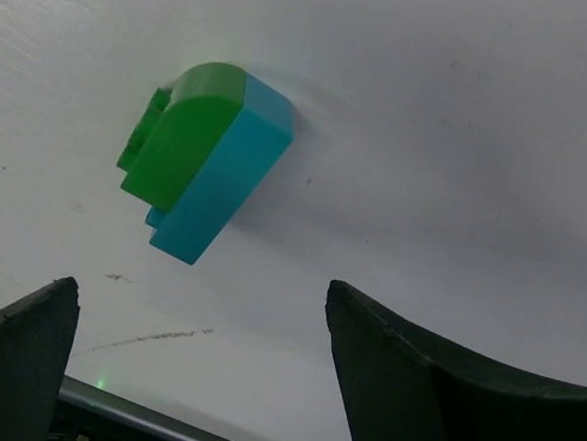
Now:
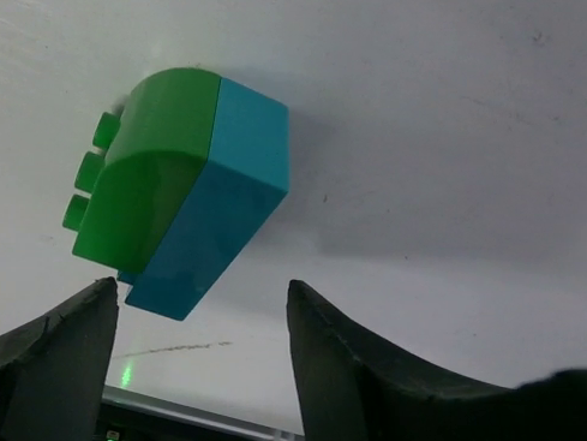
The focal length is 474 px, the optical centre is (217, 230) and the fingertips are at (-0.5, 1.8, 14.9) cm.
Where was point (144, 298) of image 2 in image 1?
[166, 237]
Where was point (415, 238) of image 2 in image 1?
[375, 222]
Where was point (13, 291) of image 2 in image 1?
[28, 261]
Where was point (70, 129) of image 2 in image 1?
[124, 103]
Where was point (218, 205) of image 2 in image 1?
[244, 144]
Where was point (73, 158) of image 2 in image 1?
[124, 125]
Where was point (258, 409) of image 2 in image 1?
[226, 419]
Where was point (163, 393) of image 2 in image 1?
[137, 395]
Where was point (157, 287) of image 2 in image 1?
[182, 222]
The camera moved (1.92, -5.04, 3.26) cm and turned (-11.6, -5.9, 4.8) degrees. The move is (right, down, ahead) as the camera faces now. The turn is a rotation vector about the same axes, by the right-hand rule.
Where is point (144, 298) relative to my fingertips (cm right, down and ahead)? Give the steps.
Match in image 1: (166, 237)
Lens distortion: small
Corrected for the turn = (166, 237) rotated by (11.6, 5.9, -4.8) degrees = (211, 143)
Parallax in y = 143 - 298 = -155 px
Pixels from centre = 143 - 230 = -87 px
Depth = (focal length · move down - pixels from centre · move ahead) / parallax = (474 · (-5.04) - (-87) · 3.26) / (-155) = (-2388.96 - (-283.62)) / (-155) = -2105.34 / (-155) = 13.6 cm
Right of the camera = (x - centre x) · depth / focal length = (144 - 217) · 13.6 / 474 = -2.1 cm
Down from the camera = (y - centre y) · depth / focal length = (298 - 230) · 13.6 / 474 = 2.0 cm
From the fingertips = (right, down, depth) - fingertips = (-2.1, 2.0, 13.6) - (-0.5, 1.8, 14.9) = (-1.6, 0.2, -1.3) cm
Between the fingers? yes
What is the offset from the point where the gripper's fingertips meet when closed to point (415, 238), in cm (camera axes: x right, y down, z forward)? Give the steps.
Match in image 1: (375, 222)
Lens distortion: small
Corrected for the turn = (375, 222) rotated by (11.6, 5.9, -4.8) degrees = (431, 105)
Parallax in y = 105 - 238 = -133 px
Pixels from centre = 105 - 230 = -125 px
Depth = (focal length · move down - pixels from centre · move ahead) / parallax = (474 · (-5.04) - (-125) · 3.26) / (-133) = (-2388.96 - (-407.5)) / (-133) = -1981.46 / (-133) = 14.9 cm
Right of the camera = (x - centre x) · depth / focal length = (415 - 217) · 14.9 / 474 = 6.2 cm
Down from the camera = (y - centre y) · depth / focal length = (238 - 230) · 14.9 / 474 = 0.3 cm
From the fingertips = (right, down, depth) - fingertips = (6.2, 0.3, 14.9) - (-0.5, 1.8, 14.9) = (6.7, -1.5, 0.0) cm
Between the fingers? no
